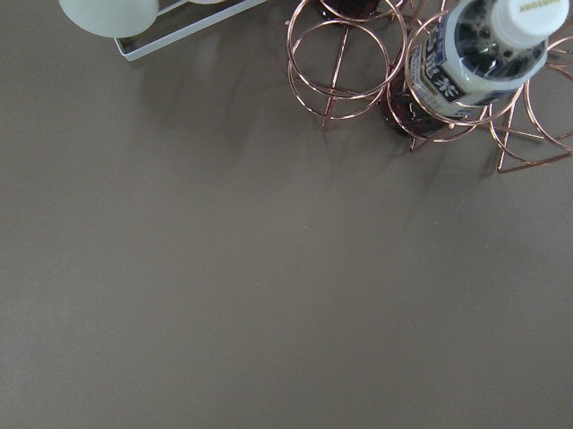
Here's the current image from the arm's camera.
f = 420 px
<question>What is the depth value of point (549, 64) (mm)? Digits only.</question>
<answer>411</answer>
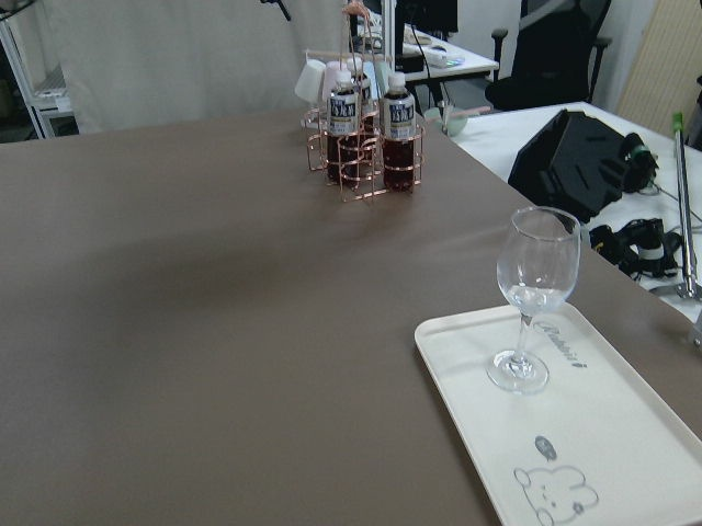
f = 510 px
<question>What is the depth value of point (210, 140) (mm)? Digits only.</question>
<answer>1295</answer>
